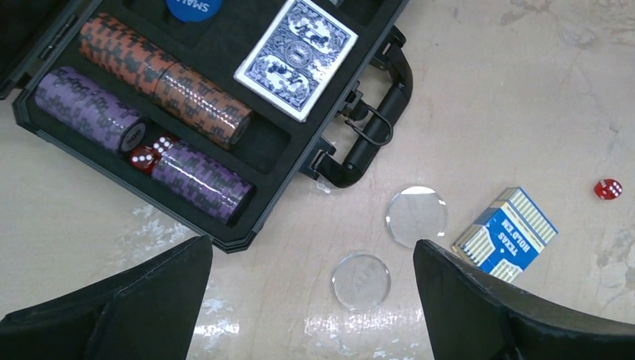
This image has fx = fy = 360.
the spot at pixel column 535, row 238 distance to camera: 36 cm.
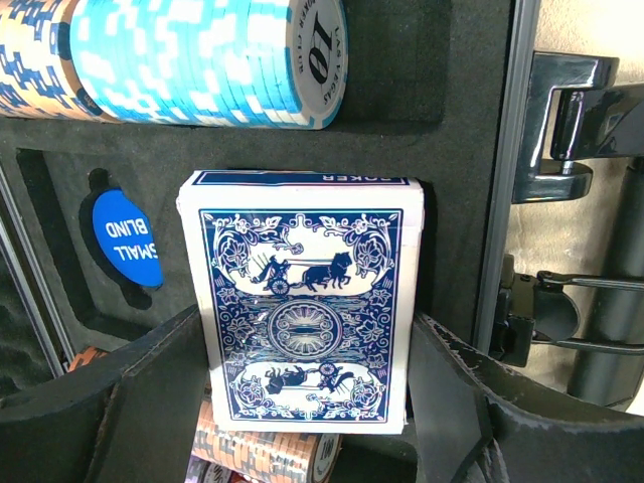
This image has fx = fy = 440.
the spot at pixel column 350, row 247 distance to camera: 12 cm.
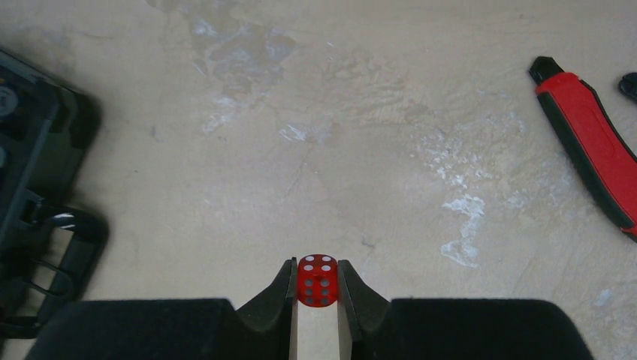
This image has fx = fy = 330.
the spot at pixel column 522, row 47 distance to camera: 26 cm.
